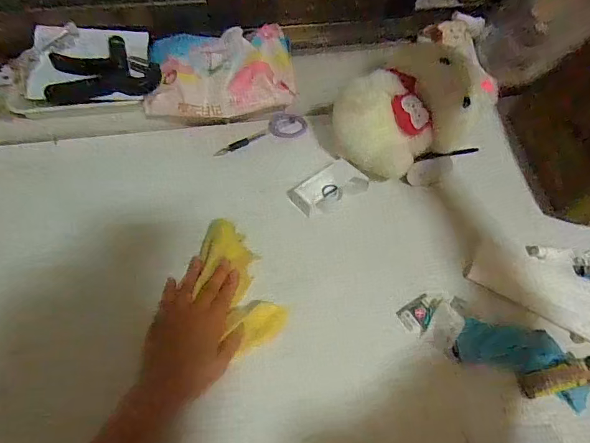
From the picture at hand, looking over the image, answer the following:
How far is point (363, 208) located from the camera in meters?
0.524

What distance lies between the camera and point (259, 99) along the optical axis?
22.74 inches

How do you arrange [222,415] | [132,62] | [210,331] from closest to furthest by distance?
[222,415] < [210,331] < [132,62]

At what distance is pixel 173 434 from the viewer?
0.358 m

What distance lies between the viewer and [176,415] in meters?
0.367

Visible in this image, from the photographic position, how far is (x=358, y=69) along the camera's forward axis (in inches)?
24.90

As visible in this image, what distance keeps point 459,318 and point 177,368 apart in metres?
0.298

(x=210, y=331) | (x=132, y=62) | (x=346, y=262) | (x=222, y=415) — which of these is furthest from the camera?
(x=132, y=62)

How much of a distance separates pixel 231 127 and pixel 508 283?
42.1cm

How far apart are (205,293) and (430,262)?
27.2 centimetres

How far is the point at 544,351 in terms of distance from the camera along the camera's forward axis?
42.8cm

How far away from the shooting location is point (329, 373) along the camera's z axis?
1.378 feet

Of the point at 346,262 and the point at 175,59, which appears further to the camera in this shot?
the point at 175,59

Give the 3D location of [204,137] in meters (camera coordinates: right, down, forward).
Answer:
(-0.128, -0.119, 0.565)

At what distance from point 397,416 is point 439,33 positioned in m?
0.558

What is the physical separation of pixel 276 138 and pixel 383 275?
0.265 meters

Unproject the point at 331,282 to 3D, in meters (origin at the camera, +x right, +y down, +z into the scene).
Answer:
(0.043, 0.072, 0.476)

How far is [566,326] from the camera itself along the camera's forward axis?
45.3cm

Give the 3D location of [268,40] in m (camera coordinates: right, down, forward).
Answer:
(-0.038, -0.263, 0.581)

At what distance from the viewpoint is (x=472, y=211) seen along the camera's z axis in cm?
52.9

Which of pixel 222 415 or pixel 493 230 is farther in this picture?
pixel 493 230

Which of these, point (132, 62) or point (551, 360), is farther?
point (132, 62)

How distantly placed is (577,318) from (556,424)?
0.126 m
